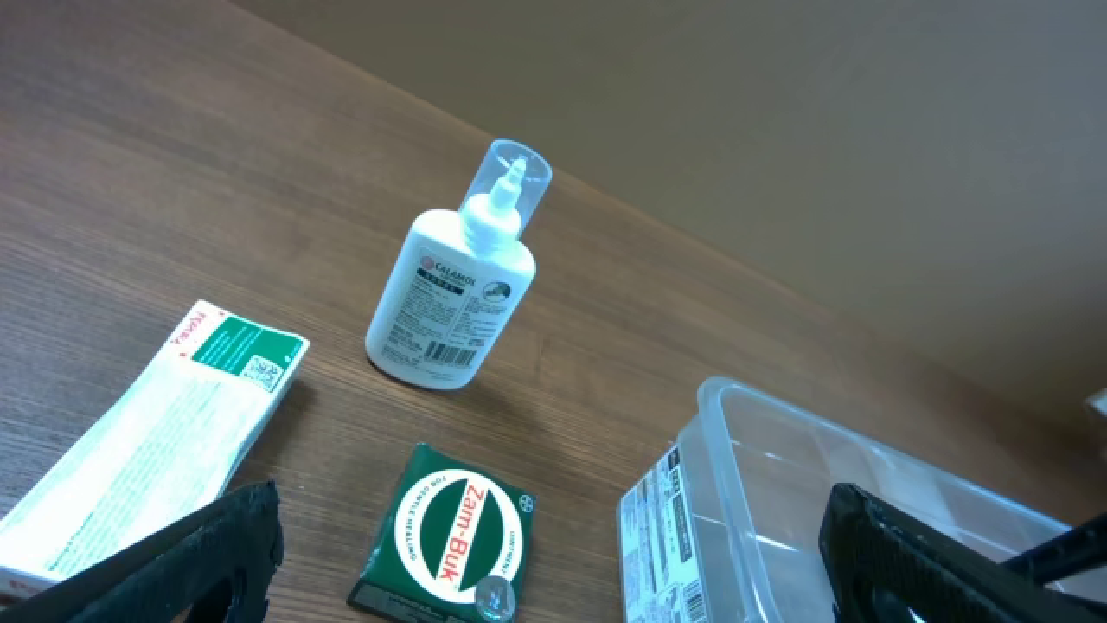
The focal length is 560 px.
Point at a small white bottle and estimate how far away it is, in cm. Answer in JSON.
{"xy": [462, 274], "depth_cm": 25.9}
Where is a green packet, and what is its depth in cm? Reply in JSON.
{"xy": [455, 526], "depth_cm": 23.2}
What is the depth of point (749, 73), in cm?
55.2
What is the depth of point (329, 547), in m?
0.227
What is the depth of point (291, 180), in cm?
38.2
